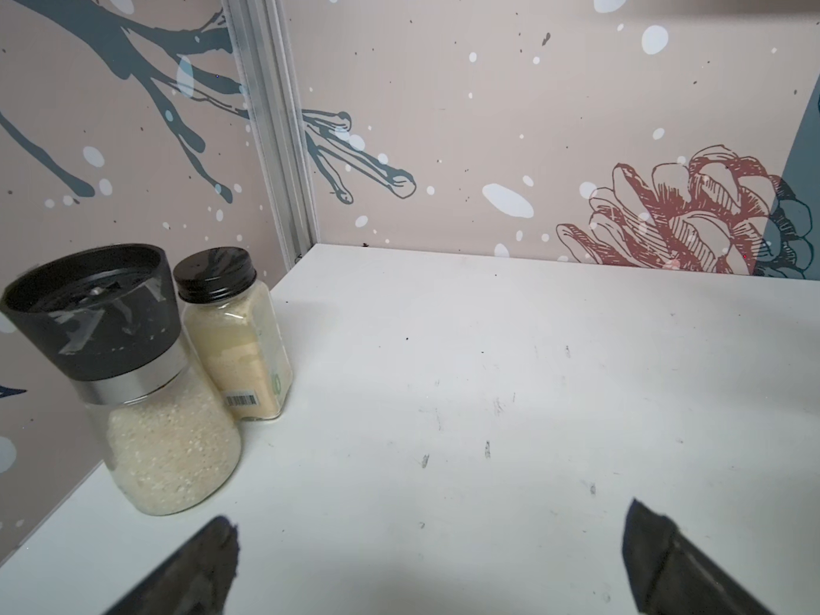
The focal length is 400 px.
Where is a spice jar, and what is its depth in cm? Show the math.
Location: (235, 337)
Opposite edges: (210, 249), (259, 420)
Size in pixels = √((259 − 210)² + (420 − 249)²) = 178 px
True size ≈ 11.0 cm
Distance = focal length × true size / size in pixels = 400 × 11.0 / 178 = 24.7 cm
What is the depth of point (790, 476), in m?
0.231
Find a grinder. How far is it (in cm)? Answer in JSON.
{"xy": [137, 387], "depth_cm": 18.9}
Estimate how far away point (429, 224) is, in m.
0.508
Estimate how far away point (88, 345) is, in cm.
16.6
